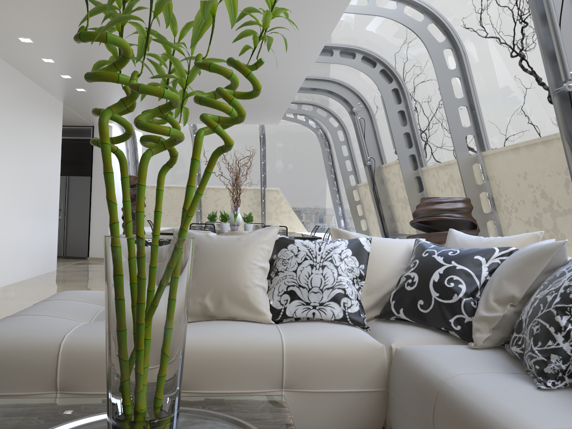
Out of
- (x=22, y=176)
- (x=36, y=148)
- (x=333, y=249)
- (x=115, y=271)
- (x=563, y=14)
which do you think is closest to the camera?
(x=115, y=271)

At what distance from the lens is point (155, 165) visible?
11713 millimetres

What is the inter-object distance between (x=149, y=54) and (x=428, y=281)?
5.55 ft

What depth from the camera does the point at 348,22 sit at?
560 cm

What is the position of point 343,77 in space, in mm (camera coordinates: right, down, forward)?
(879, -2098, 7608)

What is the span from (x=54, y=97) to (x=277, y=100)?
3.70m

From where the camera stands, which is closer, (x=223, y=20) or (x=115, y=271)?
(x=115, y=271)

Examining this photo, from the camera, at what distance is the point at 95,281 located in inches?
286

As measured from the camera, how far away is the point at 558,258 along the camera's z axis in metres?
1.91

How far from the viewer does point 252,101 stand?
317 inches

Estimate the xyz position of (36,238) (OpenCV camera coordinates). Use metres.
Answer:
(-3.83, 0.37, 7.61)

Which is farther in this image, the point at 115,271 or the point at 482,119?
the point at 482,119

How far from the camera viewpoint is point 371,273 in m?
2.69

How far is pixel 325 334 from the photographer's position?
223cm

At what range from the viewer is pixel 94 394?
2.00m

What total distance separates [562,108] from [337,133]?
245 inches

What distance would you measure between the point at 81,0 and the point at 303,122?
6.37 metres

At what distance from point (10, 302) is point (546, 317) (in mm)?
5391

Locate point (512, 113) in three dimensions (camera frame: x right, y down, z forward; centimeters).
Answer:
(201, -90, 440)

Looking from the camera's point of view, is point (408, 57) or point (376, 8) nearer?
point (376, 8)

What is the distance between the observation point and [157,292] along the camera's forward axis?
3.45 ft

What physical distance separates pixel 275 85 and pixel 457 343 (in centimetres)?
542

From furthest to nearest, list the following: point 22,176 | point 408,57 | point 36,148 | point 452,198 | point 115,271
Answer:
point 36,148, point 22,176, point 408,57, point 452,198, point 115,271
